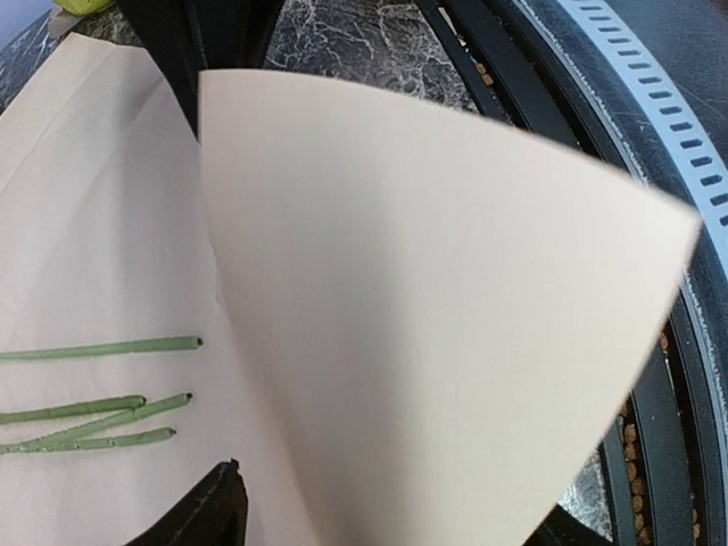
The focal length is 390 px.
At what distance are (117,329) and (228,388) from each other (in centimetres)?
7.0

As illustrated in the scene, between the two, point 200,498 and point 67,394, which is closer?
point 200,498

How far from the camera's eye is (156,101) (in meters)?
0.210

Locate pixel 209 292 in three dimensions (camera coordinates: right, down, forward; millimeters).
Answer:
(-63, 8, 163)

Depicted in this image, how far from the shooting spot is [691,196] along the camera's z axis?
0.436ft

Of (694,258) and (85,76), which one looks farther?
(85,76)

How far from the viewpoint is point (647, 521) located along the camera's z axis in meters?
0.105

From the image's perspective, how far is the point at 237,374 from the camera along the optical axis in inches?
5.93

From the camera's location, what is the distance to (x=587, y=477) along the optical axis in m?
0.115

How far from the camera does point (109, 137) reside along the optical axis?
0.691ft

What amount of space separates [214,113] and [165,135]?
12.3cm

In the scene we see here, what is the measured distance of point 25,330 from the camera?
0.180 meters

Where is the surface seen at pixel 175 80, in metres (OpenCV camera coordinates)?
(-0.052, -0.057, 0.096)

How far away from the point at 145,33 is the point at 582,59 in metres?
0.204

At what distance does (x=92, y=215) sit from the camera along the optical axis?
0.630ft

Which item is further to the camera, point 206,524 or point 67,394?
point 67,394

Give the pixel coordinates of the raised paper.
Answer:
(432, 284)
